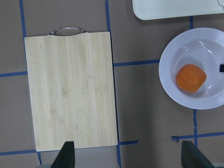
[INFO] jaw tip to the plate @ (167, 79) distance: 37.4 centimeters
